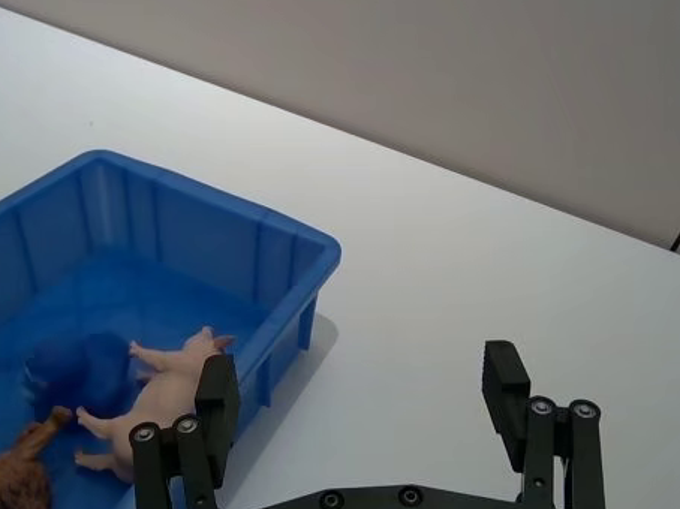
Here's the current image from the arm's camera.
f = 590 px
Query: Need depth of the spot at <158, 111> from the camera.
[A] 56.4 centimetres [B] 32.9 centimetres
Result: A
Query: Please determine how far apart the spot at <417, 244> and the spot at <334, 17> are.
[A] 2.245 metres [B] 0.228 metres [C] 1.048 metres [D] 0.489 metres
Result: B
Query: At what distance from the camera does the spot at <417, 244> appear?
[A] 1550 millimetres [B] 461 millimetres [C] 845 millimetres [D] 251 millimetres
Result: B
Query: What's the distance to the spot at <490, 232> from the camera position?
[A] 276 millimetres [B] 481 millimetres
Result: B
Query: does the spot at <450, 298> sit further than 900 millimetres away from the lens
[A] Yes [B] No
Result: B
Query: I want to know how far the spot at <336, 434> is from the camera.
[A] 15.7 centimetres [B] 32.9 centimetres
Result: B
